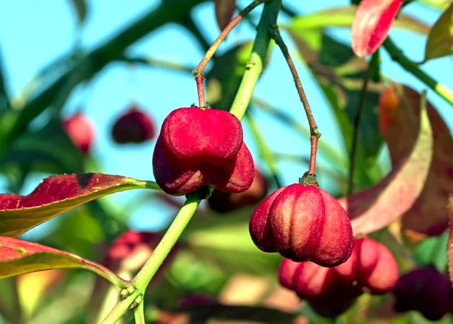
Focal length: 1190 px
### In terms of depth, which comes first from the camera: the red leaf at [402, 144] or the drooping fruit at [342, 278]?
the drooping fruit

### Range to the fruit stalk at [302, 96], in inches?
5.1 inches

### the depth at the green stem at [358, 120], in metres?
0.166 metres

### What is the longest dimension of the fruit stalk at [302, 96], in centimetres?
1.7 centimetres

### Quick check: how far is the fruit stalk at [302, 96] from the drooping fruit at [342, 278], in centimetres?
3.1 centimetres

